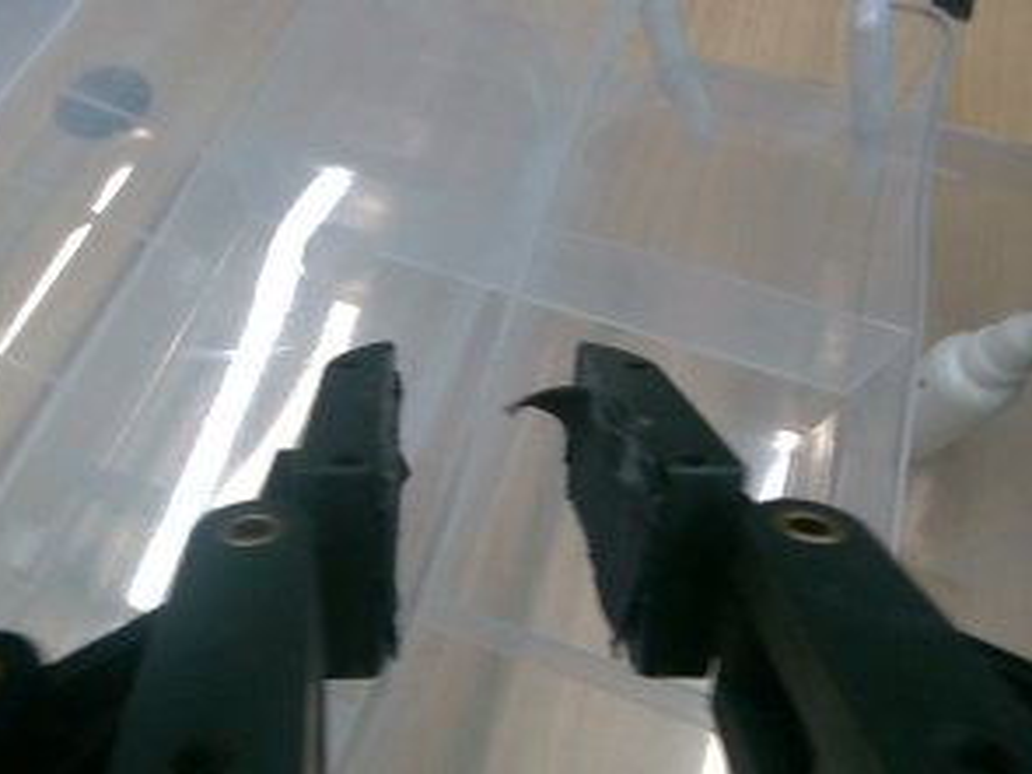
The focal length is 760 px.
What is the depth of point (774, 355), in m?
0.318
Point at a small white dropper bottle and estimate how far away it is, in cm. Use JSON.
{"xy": [977, 365], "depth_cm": 24.5}
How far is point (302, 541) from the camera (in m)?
0.073
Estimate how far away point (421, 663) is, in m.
0.269
